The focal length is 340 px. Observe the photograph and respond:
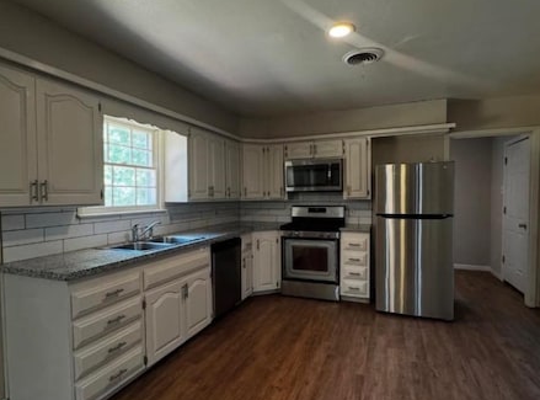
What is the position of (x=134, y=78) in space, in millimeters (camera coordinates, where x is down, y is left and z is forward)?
(-1022, 1144, 2790)

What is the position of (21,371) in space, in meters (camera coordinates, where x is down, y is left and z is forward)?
(1.06, 1.54, 1.99)

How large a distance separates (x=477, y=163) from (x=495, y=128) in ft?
6.00

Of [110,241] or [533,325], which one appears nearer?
[110,241]

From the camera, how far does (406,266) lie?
373 cm

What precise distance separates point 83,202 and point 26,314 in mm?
757

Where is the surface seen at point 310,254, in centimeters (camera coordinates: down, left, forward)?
(69, -50, 426)

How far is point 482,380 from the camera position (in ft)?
8.12

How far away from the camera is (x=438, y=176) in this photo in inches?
140

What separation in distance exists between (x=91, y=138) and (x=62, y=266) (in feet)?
2.95

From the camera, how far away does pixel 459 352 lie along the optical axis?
290 centimetres

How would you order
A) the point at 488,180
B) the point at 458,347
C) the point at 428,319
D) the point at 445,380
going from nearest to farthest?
1. the point at 445,380
2. the point at 458,347
3. the point at 428,319
4. the point at 488,180

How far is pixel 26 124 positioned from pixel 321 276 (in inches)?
134

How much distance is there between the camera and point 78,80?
2159 millimetres

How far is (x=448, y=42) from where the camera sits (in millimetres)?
2527

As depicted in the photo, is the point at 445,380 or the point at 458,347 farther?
the point at 458,347

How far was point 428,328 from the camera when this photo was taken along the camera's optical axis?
3444 mm

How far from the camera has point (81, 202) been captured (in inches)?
87.6

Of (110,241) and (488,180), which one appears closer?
(110,241)

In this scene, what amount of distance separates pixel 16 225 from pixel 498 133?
489cm

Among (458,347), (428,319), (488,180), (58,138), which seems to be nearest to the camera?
(58,138)

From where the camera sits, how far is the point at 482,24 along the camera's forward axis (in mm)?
2261

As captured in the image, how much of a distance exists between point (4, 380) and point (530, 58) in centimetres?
454
